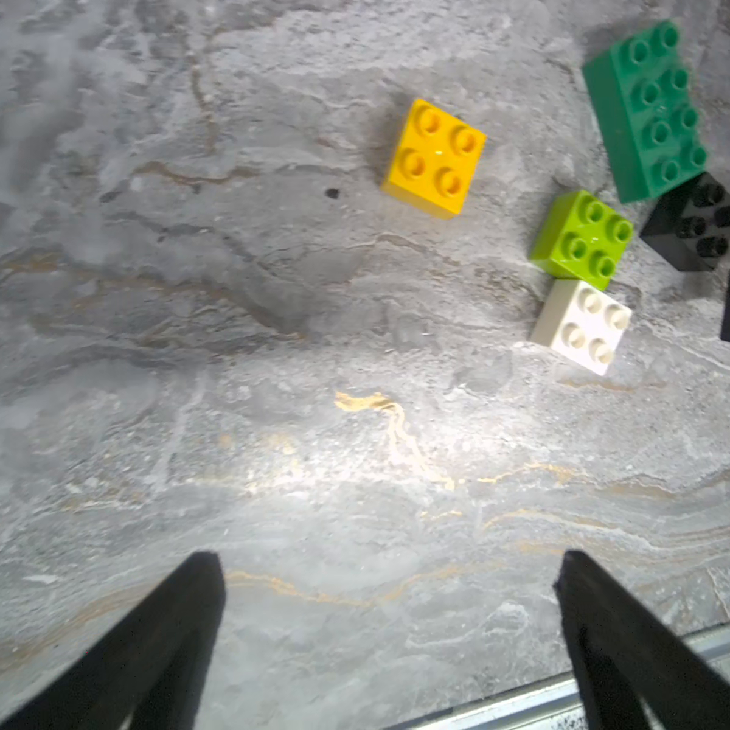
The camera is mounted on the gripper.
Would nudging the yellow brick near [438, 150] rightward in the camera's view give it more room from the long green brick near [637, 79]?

no

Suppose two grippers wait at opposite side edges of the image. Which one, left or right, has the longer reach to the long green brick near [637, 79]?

left

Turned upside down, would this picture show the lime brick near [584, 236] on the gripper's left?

yes

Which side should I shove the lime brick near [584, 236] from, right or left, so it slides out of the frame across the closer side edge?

left

